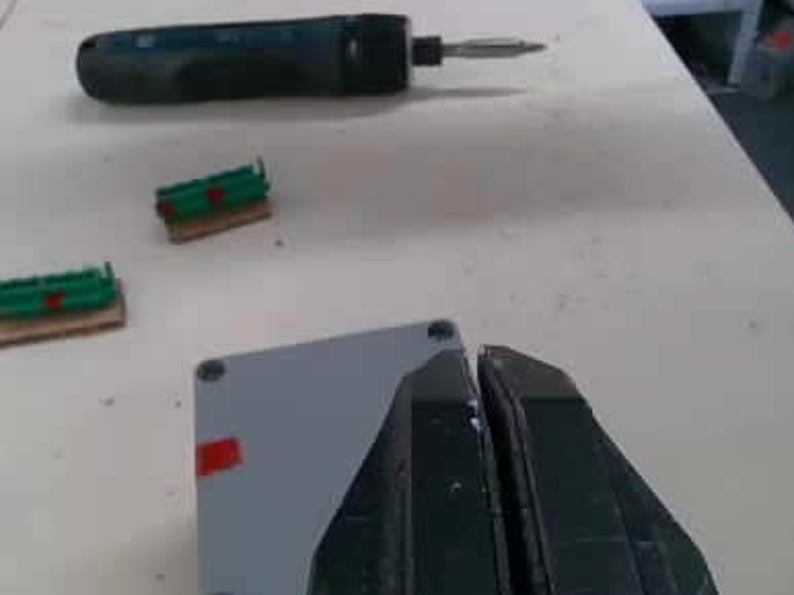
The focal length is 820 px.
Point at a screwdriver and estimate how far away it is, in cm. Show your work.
Position in the image: (334, 54)
Edges: (76, 69), (541, 45)
Apparent span = √((541 - 76)² + (69 - 45)²) = 466 px
Real span ≈ 23.3 cm
Distance from the camera = focal length · real span / apparent span = 820 · 23.3 / 466 = 41.0 cm
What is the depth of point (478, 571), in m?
0.061
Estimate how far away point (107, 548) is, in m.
0.238
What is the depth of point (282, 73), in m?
0.402
